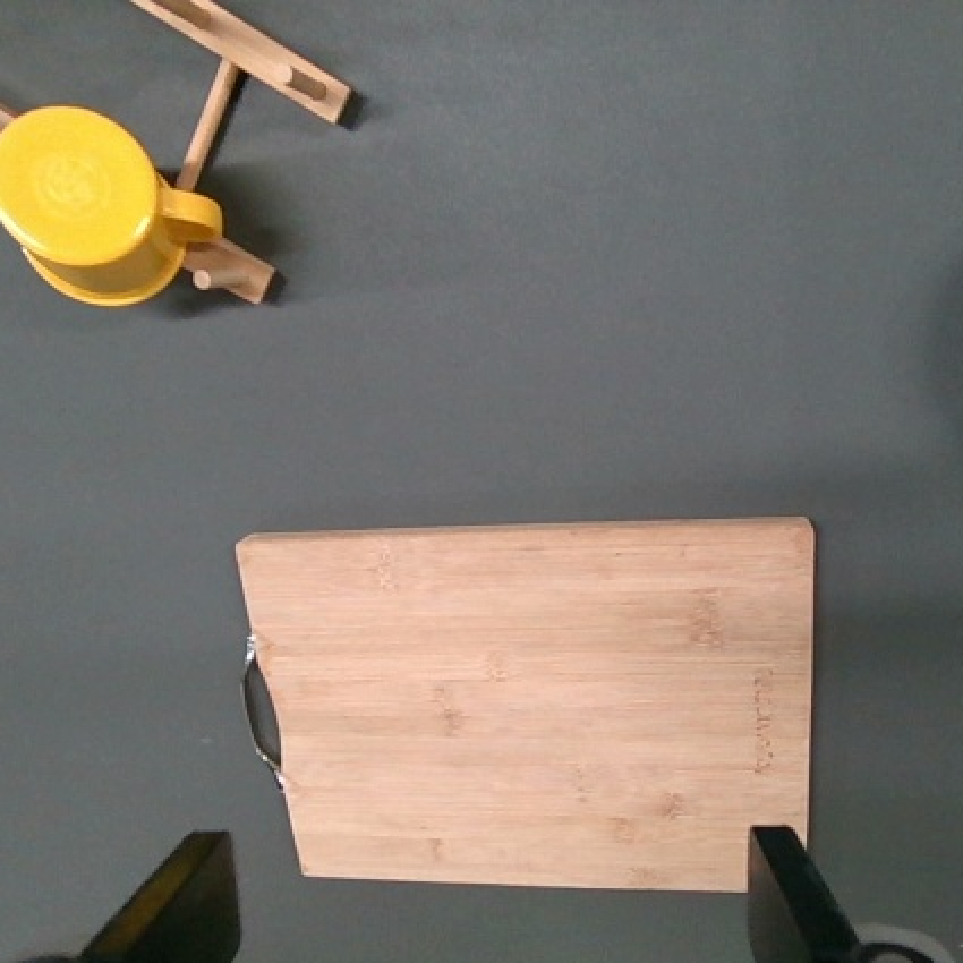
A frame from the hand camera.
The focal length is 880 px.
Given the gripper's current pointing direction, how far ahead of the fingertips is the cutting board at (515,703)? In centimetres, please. 35.6 centimetres
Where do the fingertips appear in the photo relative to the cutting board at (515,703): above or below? Below
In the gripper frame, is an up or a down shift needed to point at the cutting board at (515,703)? Down
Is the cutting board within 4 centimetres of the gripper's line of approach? No
